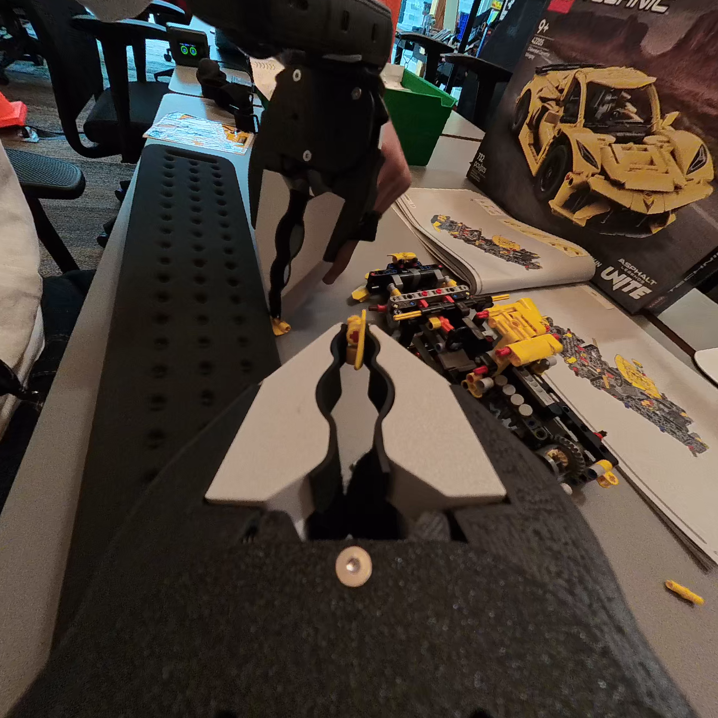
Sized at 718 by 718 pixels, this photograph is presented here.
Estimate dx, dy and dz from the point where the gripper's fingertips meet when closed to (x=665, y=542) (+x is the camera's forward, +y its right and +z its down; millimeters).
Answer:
(44, 200, 134)

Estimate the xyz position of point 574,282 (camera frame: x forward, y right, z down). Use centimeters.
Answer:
(38.2, 27.3, -9.6)

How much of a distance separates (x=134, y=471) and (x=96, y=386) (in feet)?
0.27

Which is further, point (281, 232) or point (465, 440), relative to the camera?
point (281, 232)

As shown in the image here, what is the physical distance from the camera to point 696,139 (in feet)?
0.98

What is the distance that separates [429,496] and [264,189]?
8.63 inches

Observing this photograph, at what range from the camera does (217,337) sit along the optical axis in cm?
20.3

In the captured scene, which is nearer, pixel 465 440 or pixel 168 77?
pixel 465 440

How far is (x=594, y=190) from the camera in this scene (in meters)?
0.38

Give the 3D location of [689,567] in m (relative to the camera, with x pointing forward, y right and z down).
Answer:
(0.188, 0.207, 0.130)

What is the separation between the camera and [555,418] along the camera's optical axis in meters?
0.20

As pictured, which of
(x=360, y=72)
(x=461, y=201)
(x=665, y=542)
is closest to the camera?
(x=360, y=72)

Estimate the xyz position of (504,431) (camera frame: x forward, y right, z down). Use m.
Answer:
(0.079, 0.038, 0.019)

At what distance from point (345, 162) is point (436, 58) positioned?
165.2 centimetres

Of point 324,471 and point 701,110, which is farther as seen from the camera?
point 701,110

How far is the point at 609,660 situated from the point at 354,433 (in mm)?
167

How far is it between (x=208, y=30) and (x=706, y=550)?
5.347ft

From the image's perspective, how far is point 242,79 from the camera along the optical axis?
0.66 meters

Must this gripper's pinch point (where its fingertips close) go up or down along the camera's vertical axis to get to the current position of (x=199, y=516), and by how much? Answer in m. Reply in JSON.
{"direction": "down", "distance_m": 0.047}

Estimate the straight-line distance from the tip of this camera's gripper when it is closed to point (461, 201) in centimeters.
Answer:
45.1

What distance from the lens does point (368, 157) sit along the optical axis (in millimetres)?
180

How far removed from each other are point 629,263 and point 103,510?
1.723 ft

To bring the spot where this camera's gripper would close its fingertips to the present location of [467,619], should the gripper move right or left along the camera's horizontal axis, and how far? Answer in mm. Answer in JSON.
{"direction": "right", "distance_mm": 17}

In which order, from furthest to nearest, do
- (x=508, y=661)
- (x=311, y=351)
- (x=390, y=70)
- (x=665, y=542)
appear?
(x=390, y=70)
(x=665, y=542)
(x=311, y=351)
(x=508, y=661)

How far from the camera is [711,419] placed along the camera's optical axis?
275 mm

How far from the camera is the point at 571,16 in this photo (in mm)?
382

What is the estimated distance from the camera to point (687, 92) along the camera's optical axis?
301 mm
